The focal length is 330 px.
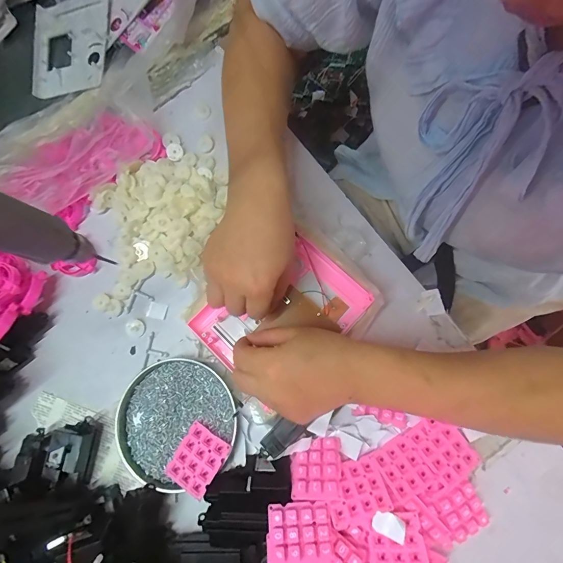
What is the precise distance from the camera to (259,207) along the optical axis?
293 mm

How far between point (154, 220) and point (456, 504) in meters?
0.459

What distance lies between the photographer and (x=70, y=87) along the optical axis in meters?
0.482

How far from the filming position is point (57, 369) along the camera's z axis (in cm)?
41.4

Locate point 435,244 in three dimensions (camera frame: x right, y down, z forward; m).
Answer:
(0.153, -0.037, 0.327)

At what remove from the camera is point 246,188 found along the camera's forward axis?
0.955ft

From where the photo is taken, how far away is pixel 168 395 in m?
0.377

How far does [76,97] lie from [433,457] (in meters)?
0.650

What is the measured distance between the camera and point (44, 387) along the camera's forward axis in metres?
0.411

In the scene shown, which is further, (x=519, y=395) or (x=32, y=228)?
(x=519, y=395)

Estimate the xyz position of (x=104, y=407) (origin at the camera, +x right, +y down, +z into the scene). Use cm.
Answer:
(-21.6, 15.4, 40.1)

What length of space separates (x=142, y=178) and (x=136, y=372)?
25.2 cm

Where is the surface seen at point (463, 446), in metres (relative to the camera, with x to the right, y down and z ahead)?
(0.190, 0.172, 0.343)

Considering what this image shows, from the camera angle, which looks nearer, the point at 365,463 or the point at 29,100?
the point at 365,463

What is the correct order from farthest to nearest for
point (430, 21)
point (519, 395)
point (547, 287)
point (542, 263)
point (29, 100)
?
1. point (29, 100)
2. point (547, 287)
3. point (542, 263)
4. point (519, 395)
5. point (430, 21)

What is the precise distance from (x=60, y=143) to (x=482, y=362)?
0.549 metres

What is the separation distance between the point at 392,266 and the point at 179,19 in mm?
425

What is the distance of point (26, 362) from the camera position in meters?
0.416

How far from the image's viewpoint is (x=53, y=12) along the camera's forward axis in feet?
1.652

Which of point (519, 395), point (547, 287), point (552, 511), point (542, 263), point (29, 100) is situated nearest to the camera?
point (519, 395)

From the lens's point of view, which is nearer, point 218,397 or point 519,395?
point 519,395

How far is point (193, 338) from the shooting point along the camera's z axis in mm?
407

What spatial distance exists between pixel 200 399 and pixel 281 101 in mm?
336
